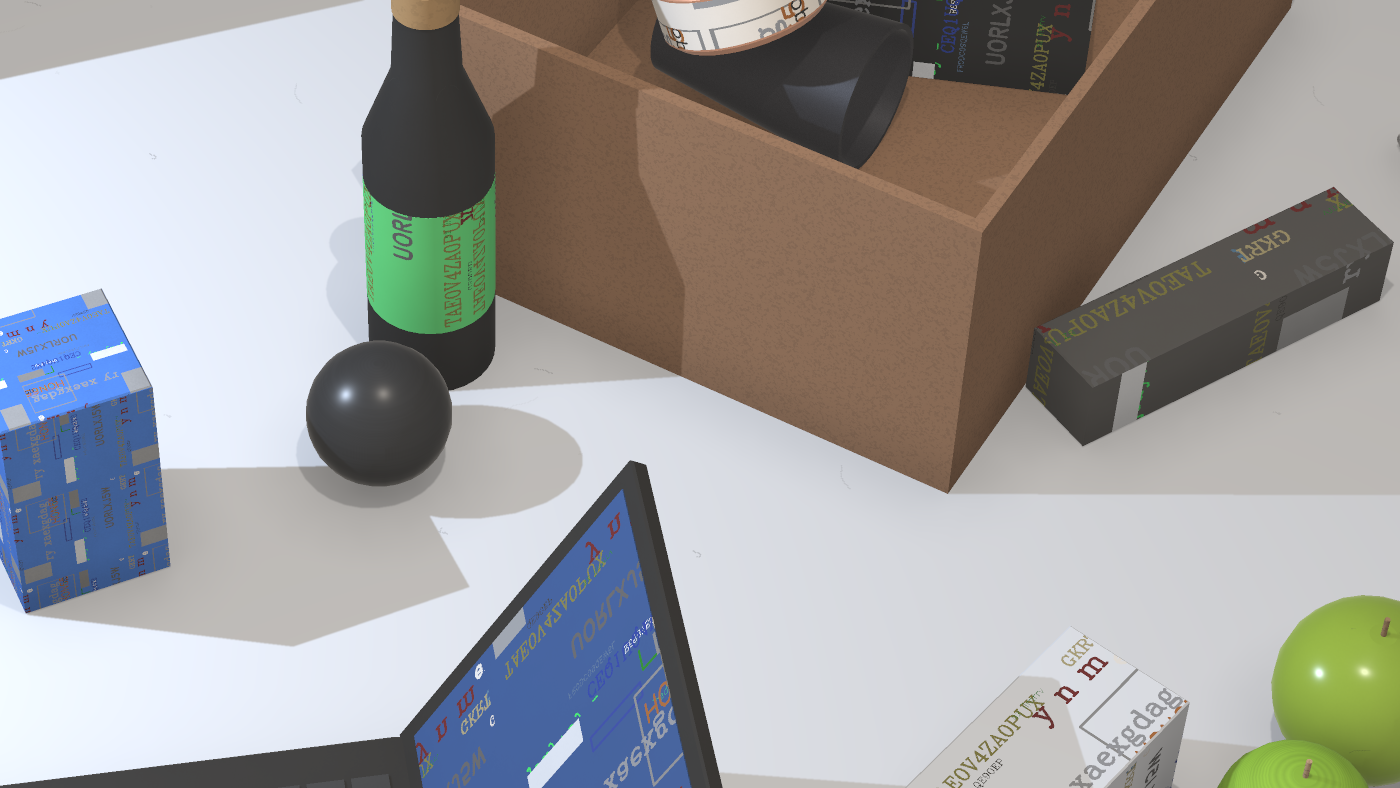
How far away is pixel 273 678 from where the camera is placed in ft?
5.405

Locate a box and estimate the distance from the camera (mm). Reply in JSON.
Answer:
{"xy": [1207, 315], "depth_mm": 1763}

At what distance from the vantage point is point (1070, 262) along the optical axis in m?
1.771

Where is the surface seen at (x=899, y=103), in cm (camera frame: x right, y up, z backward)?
(10.1, 14.7, -189.2)

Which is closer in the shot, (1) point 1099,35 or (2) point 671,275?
(2) point 671,275

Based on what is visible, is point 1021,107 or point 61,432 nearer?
point 61,432

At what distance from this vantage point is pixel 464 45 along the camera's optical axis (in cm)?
170.6

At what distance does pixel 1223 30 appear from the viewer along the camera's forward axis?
186.3cm

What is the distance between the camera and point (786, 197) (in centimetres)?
166.1

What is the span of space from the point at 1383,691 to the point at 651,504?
0.327 metres

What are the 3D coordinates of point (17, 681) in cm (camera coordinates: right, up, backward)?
(-29.8, -12.6, -164.1)

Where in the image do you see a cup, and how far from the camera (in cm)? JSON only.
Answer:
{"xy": [809, 80], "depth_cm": 182.8}

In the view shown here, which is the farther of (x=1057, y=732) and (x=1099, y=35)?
(x=1099, y=35)

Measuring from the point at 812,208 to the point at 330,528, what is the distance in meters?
0.266

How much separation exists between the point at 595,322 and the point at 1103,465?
0.250 m

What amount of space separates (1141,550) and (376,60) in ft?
1.596

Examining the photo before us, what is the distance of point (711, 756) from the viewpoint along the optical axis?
4.640 feet

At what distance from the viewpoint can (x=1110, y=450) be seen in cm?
175.9

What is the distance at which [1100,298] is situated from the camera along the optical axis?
1.768 m
